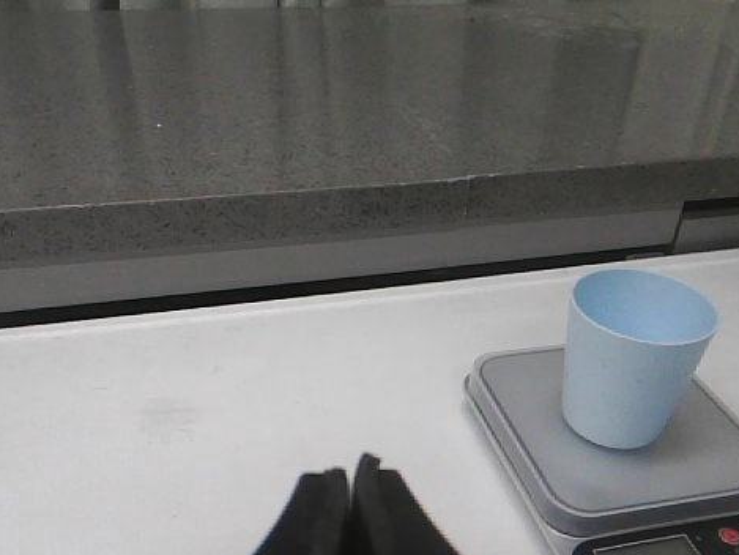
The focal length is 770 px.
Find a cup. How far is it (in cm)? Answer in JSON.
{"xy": [615, 374], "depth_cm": 40.5}
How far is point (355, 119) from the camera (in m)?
0.715
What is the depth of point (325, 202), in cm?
59.1
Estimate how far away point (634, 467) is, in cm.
43.2
